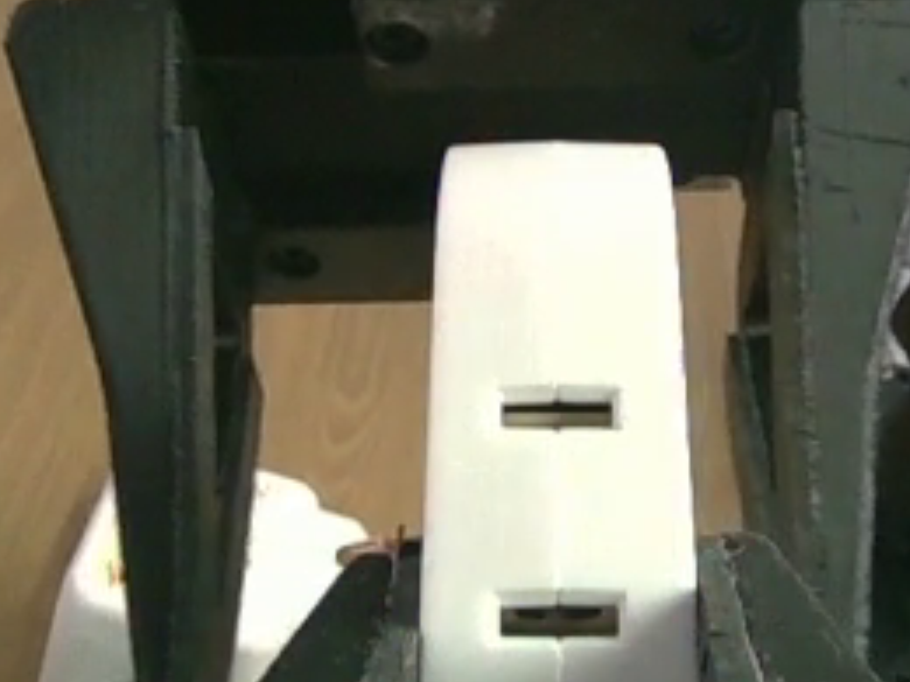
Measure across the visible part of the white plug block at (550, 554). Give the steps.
Real size ≈ 1.6 cm
Opposite edges: (425, 554), (691, 554)
Size in pixels = 691 − 425 = 266 px
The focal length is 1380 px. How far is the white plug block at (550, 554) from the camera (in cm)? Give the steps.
Distance from the camera = focal length × real size / size in pixels = 1380 × 1.6 / 266 = 8.3 cm
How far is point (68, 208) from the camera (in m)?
0.15
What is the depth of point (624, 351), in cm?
9.2
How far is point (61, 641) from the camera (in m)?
0.34
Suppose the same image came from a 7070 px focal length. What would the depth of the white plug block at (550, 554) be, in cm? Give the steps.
Distance from the camera = focal length × real size / size in pixels = 7070 × 1.6 / 266 = 42.5 cm
